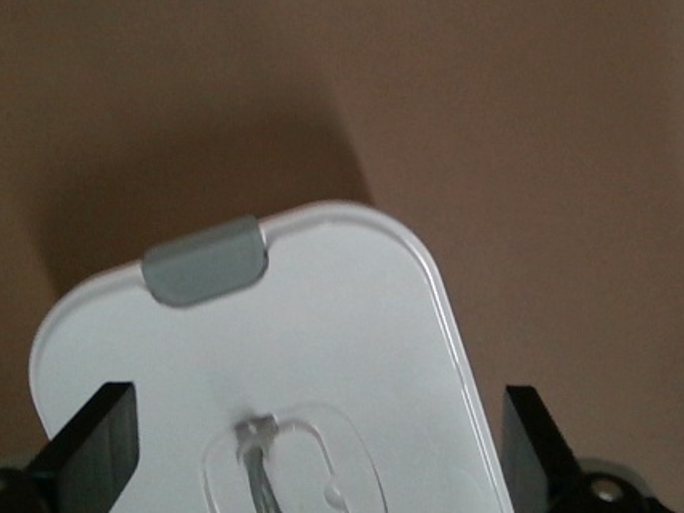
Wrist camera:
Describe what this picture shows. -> A white rounded lid with a grey clip on its edge sits over a plain brown surface, with two black gripper fingers at the bottom of the view.
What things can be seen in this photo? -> White lid, grey clip, black gripper fingers, brown surface
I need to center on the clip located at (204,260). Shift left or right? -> Confirmed: left.
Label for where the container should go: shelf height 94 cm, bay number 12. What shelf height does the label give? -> The label gives a shelf height of 94 cm.
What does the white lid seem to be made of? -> Plastic
